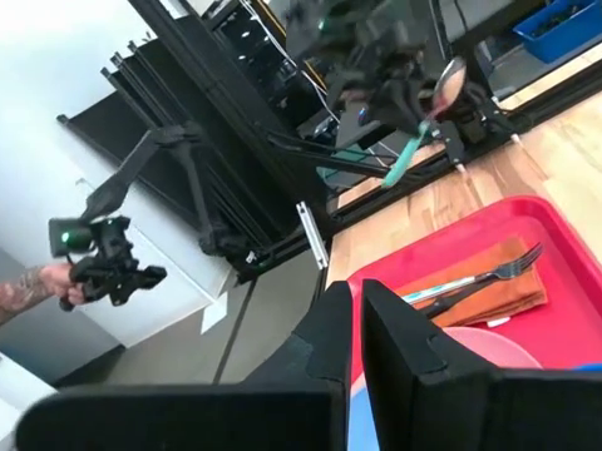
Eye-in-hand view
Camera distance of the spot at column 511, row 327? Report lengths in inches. 17.3 in
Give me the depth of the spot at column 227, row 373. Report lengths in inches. 91.9 in
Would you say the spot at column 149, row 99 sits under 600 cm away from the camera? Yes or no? yes
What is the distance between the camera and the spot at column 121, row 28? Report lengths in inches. 102.3 in
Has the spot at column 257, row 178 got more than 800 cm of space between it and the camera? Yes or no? no
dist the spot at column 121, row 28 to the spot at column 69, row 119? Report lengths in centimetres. 69.8 cm
